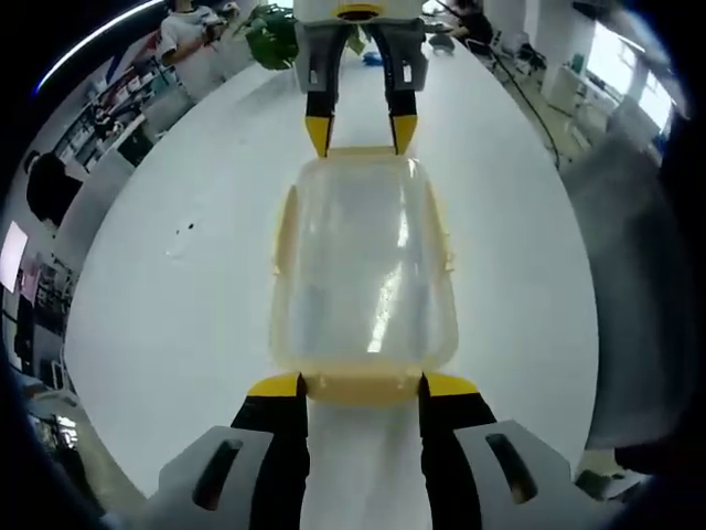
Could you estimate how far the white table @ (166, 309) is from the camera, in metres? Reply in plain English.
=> The white table @ (166, 309) appears at a camera distance of 0.234 m.
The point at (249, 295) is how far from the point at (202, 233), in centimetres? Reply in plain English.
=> The segment joining the point at (202, 233) and the point at (249, 295) has a length of 14.3 cm.
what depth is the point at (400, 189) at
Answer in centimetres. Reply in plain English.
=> From where the picture was taken, the point at (400, 189) is about 22.3 cm away.
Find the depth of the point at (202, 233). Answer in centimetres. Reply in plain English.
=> Measured from the camera, the point at (202, 233) is 28.3 cm away.
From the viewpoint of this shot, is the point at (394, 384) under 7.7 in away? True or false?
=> True
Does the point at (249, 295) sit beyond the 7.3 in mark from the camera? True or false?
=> True
